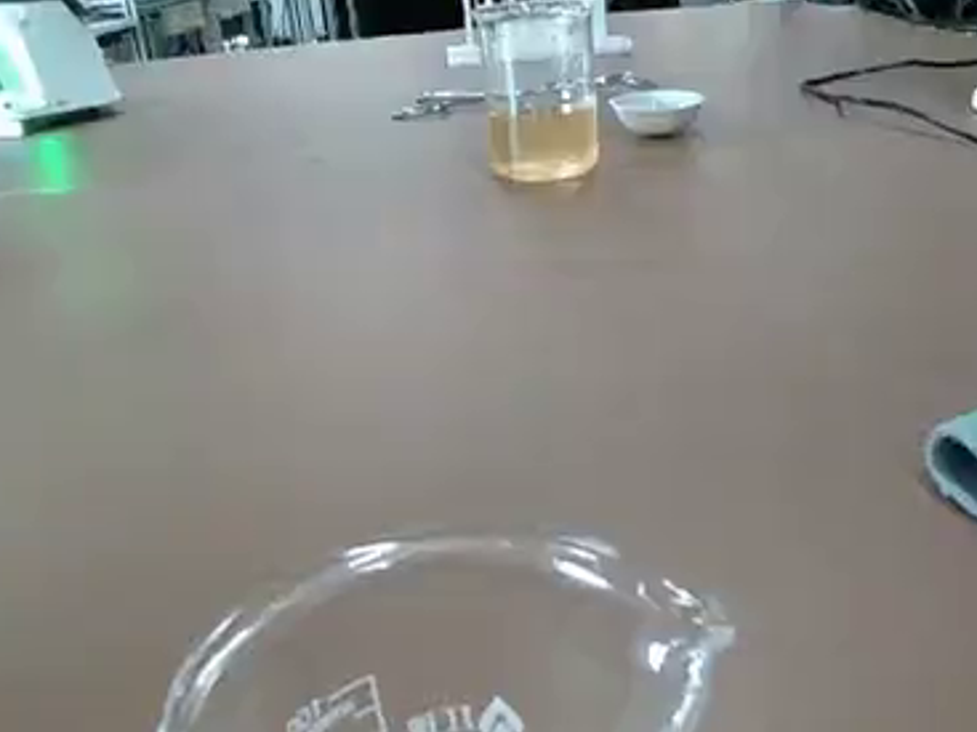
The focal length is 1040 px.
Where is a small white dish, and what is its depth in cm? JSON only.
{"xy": [653, 113], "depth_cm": 71.5}
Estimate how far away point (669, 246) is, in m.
0.501
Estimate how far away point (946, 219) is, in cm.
50.8
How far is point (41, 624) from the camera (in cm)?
25.2
